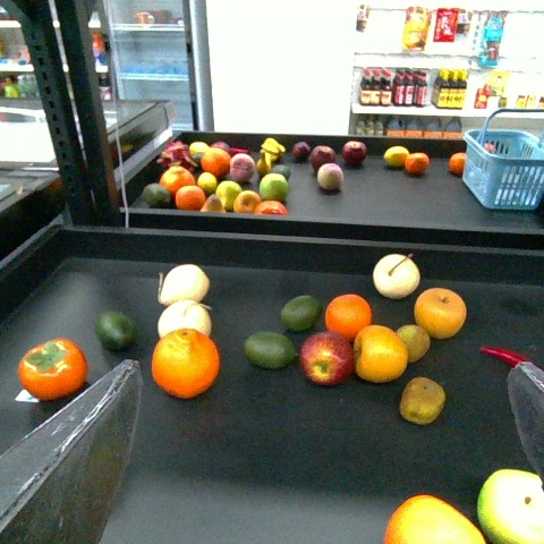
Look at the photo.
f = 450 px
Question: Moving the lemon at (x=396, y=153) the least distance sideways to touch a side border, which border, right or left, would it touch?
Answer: Right

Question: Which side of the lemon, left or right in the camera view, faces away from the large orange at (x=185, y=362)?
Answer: Right

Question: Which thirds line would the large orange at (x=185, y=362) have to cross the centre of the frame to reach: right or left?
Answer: Right

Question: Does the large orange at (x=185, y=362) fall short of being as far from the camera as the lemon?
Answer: Yes

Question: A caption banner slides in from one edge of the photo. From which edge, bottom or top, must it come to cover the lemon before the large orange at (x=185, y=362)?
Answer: Top

